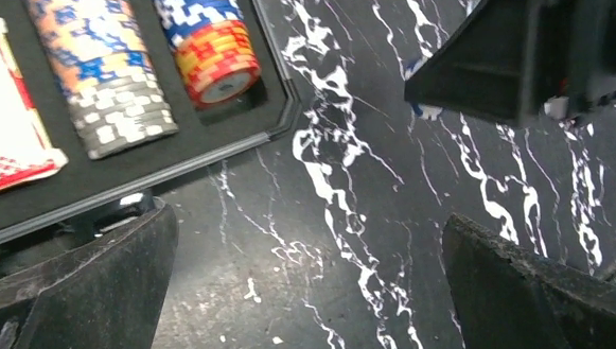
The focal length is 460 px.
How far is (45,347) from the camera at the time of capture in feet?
0.257

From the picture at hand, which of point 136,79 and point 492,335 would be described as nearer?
point 492,335

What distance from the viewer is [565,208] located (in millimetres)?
419

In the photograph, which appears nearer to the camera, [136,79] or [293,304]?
[136,79]

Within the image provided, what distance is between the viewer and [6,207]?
0.594 feet

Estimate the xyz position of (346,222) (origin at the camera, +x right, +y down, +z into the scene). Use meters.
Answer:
(0.026, 0.032, 0.313)

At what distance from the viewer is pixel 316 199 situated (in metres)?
0.304

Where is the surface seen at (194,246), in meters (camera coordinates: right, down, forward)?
(-0.065, 0.041, 0.266)

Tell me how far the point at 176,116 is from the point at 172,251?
0.088 metres

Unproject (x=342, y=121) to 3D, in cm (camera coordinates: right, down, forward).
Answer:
(2.4, -3.7, 31.9)

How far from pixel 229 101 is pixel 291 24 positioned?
0.293 ft

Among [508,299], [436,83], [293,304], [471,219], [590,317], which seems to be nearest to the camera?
[590,317]

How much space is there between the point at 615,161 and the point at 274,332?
396 mm

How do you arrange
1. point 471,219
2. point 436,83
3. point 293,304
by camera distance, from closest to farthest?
1. point 436,83
2. point 293,304
3. point 471,219

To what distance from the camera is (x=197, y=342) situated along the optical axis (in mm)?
262

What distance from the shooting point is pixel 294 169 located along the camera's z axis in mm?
298

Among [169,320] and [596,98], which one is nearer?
[596,98]

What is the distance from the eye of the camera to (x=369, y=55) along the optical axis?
1.096ft

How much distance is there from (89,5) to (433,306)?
29.0 centimetres

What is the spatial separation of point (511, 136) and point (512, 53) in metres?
0.202

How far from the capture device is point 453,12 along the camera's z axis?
0.377m

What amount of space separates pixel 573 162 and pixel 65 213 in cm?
42.7

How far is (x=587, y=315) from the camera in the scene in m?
0.070
